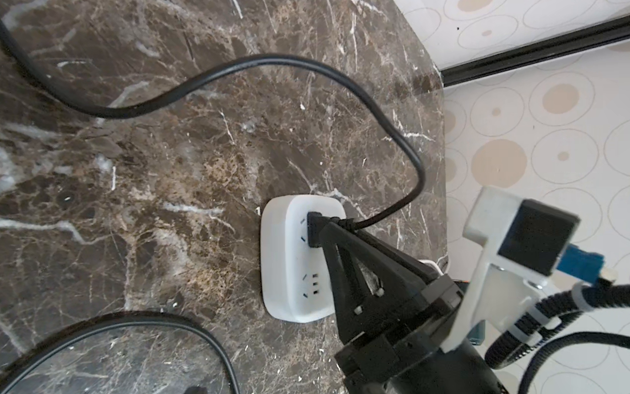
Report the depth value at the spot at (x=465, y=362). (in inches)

Around 7.9 in

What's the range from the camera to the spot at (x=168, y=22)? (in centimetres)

Around 21.0 cm

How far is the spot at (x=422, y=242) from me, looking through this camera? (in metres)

Around 0.614 m

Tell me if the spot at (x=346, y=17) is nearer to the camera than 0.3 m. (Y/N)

N

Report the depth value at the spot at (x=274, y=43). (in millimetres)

Around 298 mm

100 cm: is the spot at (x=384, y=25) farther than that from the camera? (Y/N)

N

